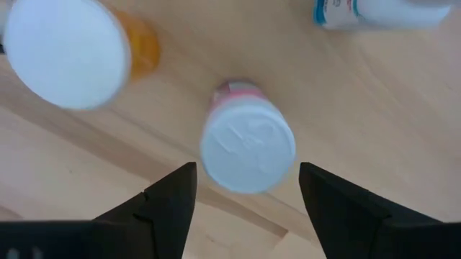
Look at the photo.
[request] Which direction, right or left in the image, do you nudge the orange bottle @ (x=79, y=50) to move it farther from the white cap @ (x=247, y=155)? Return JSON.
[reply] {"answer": "left"}
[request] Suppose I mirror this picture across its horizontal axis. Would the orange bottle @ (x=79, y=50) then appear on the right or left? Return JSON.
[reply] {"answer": "left"}
